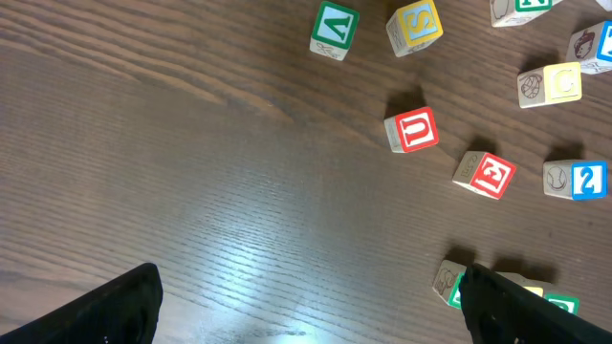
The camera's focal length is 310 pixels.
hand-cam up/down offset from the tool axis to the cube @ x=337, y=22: Up 7.1 centimetres
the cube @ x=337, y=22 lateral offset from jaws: Right 2.2 centimetres
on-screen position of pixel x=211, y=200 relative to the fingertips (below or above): Above
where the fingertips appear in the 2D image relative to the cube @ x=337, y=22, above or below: Below
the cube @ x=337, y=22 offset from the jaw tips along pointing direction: 18.8 centimetres
